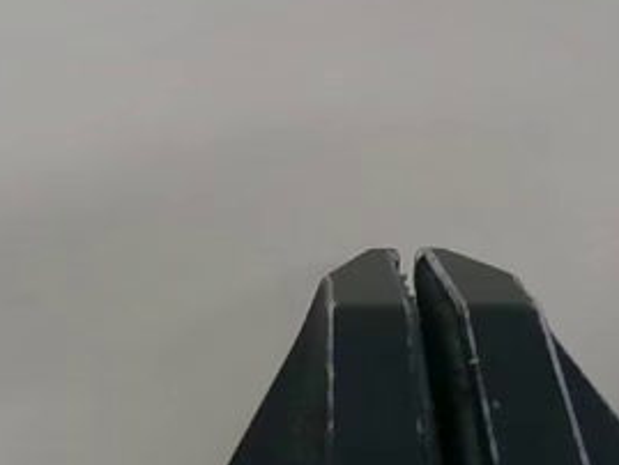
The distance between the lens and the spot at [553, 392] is 66 mm.
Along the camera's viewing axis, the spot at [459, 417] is 66 mm out.
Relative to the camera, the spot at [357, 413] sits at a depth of 64 mm.
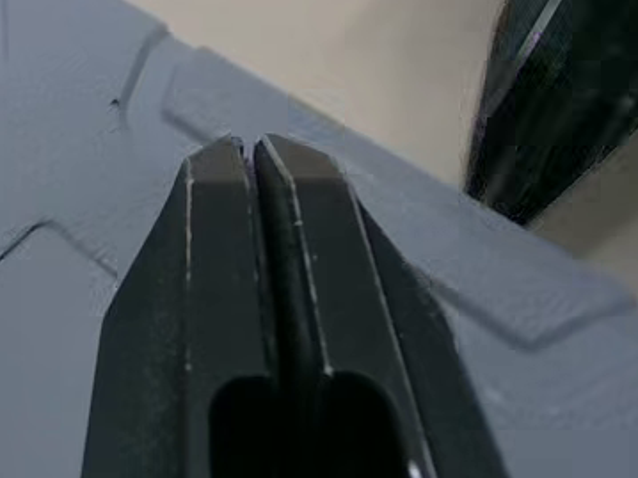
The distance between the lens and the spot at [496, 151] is 111 mm.
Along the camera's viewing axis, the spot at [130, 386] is 59 mm out.
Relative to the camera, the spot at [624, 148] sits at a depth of 133 mm.
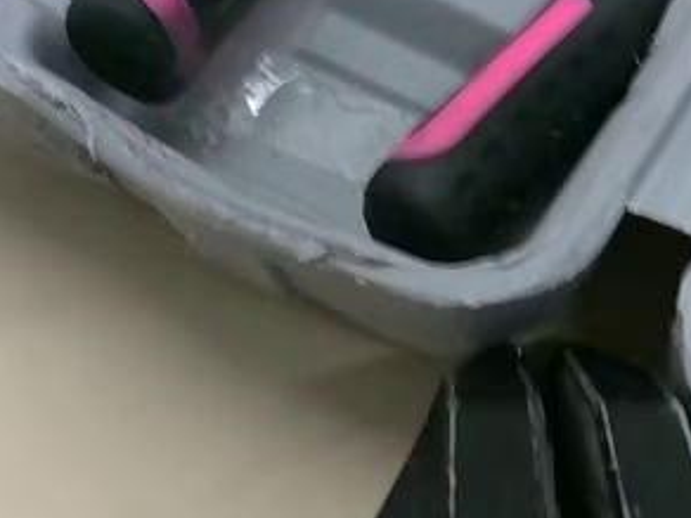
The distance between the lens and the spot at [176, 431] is 103 mm.
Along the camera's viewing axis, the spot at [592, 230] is 82 mm out.
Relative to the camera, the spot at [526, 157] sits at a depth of 90 mm.
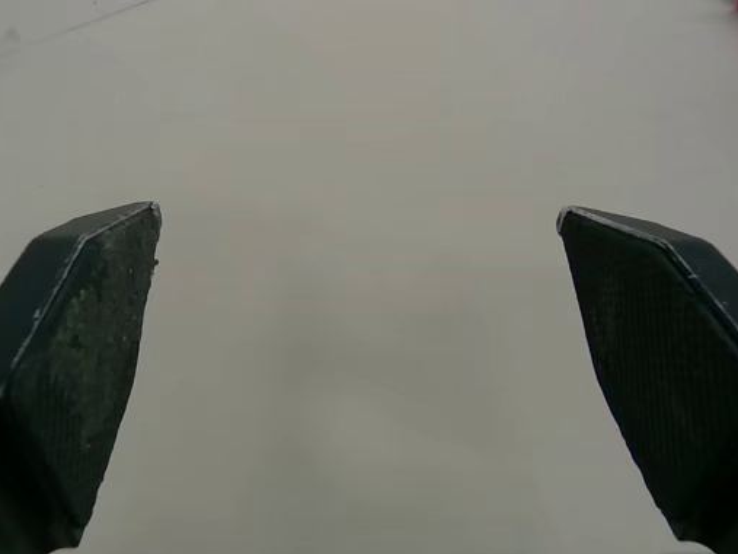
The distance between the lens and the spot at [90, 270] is 68 mm.
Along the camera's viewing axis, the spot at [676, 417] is 69 mm out.
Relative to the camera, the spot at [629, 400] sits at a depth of 78 mm.
